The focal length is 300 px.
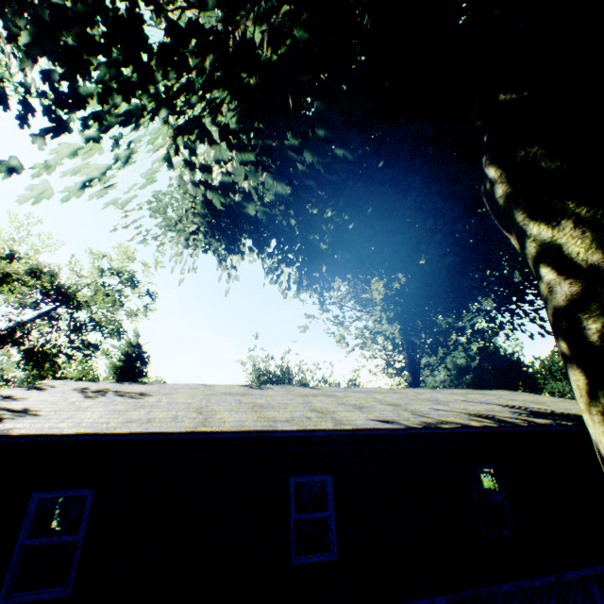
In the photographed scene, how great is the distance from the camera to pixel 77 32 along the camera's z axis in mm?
3283

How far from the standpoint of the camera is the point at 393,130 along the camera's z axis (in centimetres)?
964

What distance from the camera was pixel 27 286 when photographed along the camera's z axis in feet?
70.9

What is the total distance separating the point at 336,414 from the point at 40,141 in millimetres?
7953

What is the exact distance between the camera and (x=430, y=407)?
32.0 ft

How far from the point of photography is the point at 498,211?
4.32 m

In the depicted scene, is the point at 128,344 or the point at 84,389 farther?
the point at 128,344

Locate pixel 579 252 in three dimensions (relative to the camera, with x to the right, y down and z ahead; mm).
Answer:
(2971, -530, 3229)

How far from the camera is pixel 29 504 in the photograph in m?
5.63

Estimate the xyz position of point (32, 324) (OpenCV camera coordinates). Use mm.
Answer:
(-17049, 1403, 19109)

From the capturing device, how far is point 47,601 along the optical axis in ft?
16.9

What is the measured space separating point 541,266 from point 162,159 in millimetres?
7914

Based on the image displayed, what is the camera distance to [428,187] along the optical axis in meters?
9.78

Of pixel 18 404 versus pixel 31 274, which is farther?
pixel 31 274

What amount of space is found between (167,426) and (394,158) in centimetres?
841

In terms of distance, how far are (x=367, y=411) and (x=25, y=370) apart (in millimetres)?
53976

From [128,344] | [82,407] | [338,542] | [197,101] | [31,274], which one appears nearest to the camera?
[197,101]

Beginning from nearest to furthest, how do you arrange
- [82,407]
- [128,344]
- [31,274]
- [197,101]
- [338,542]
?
[197,101] < [338,542] < [82,407] < [31,274] < [128,344]

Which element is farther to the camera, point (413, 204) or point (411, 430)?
point (413, 204)

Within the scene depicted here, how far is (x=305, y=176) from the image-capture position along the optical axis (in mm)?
7195

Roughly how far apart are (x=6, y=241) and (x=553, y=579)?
2788 centimetres

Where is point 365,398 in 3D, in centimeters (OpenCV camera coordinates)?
(227, 345, 1078)

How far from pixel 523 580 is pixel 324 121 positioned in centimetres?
1120
